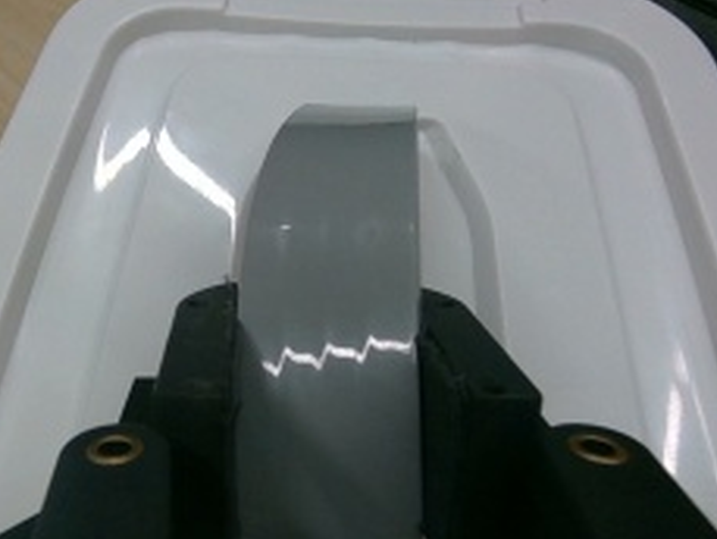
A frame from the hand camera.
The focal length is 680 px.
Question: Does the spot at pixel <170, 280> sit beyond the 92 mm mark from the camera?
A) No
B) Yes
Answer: B

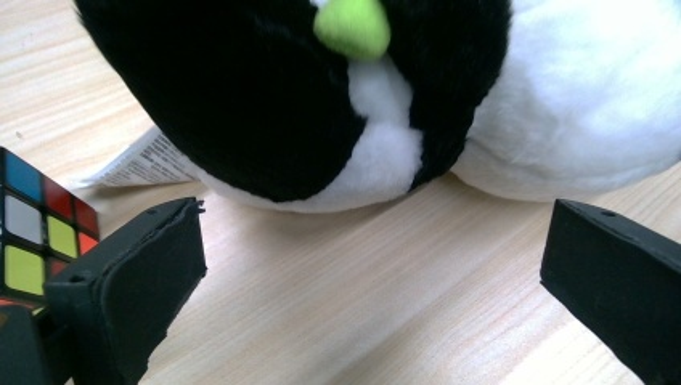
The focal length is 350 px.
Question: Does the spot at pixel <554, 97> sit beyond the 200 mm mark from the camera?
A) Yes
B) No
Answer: B

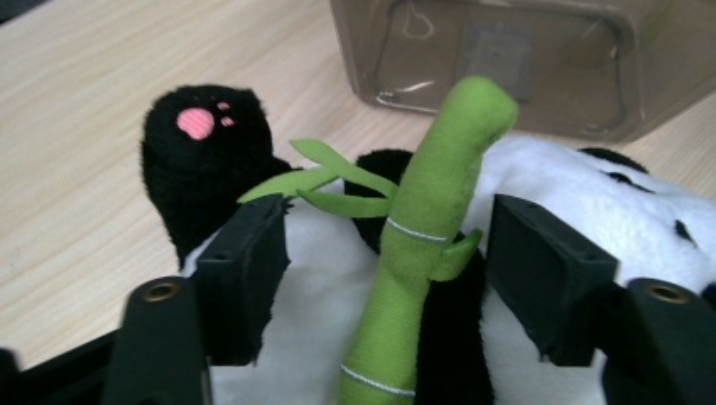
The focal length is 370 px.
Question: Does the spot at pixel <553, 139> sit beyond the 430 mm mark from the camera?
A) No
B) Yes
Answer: A

